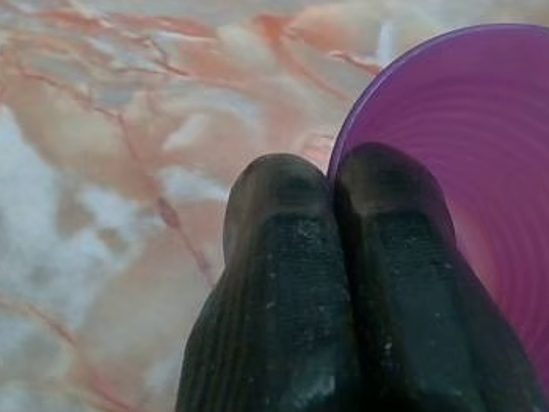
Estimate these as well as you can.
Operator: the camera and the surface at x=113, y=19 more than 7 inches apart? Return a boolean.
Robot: true
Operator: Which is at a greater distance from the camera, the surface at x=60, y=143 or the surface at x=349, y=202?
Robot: the surface at x=60, y=143
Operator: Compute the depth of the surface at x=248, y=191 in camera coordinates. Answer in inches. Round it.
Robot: 4 inches
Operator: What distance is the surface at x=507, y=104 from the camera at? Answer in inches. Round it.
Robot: 5 inches
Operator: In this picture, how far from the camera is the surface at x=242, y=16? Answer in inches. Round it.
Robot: 11 inches
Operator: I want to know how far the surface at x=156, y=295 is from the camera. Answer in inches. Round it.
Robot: 8 inches
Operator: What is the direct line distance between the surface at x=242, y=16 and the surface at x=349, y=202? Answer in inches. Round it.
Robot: 8 inches
